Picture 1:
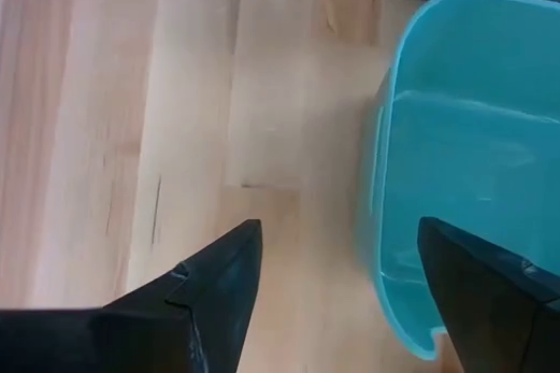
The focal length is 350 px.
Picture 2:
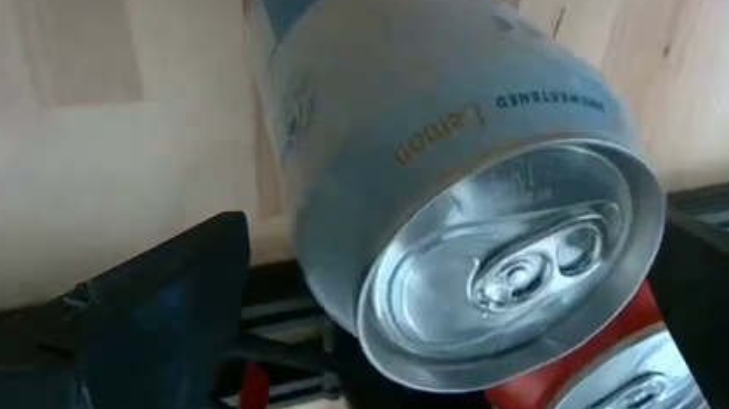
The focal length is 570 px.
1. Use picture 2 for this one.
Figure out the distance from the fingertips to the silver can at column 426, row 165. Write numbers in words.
Forty millimetres.
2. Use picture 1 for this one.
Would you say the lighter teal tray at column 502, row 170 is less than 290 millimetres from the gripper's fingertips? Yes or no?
Yes.
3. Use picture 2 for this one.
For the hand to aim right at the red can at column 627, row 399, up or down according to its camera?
Down.
